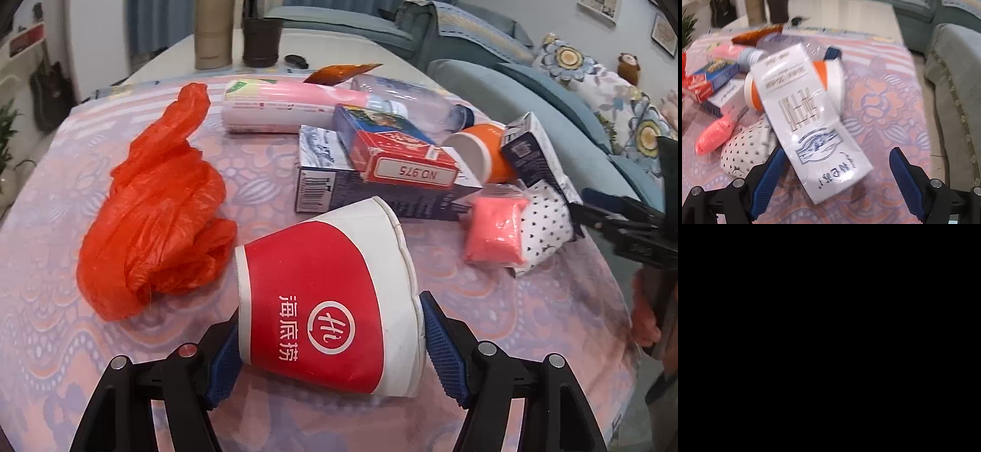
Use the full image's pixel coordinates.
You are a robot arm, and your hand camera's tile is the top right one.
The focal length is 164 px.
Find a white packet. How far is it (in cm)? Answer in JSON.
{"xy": [810, 122], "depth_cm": 12.8}
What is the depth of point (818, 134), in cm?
12.6
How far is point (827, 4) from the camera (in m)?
0.655
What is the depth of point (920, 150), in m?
0.168
